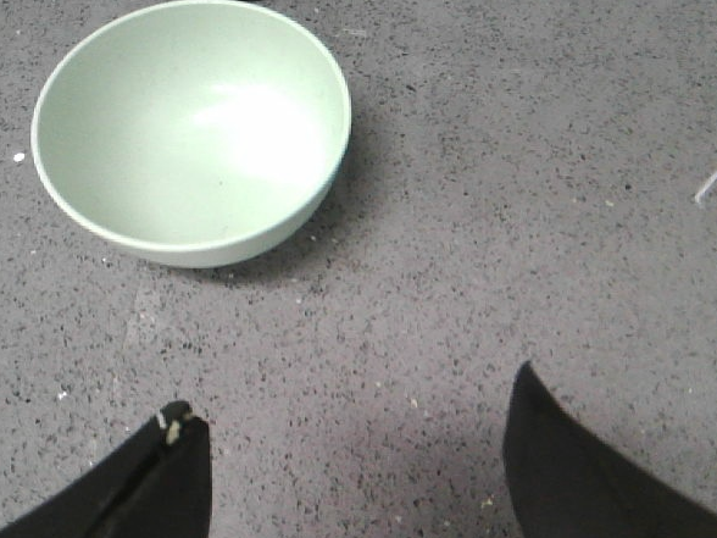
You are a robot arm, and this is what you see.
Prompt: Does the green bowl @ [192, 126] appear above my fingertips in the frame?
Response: Yes.

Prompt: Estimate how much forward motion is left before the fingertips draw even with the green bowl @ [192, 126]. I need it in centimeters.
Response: Still 22.6 cm.

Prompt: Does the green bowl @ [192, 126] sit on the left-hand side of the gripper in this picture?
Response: Yes

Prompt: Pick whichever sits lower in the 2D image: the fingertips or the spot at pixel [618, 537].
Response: The spot at pixel [618, 537] is lower in the 2D image.

